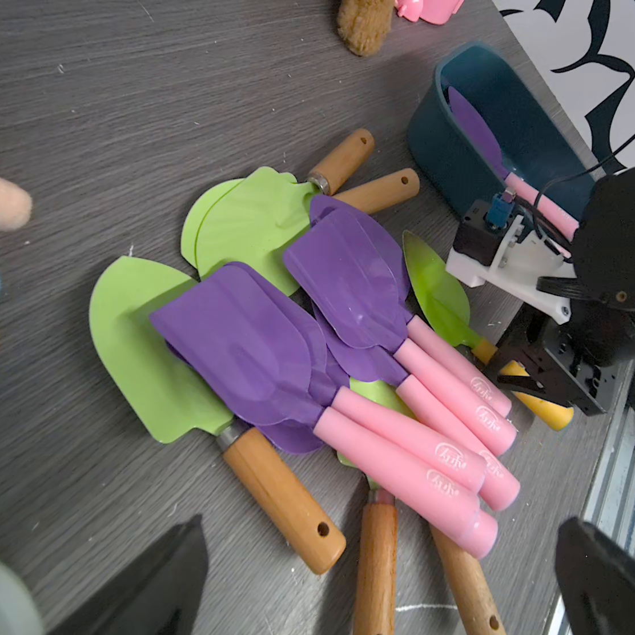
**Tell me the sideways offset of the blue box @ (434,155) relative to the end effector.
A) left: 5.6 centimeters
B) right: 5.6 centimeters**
B)

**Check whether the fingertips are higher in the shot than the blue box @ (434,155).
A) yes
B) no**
B)

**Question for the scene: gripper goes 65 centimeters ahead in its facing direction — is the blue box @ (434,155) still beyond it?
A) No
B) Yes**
A)

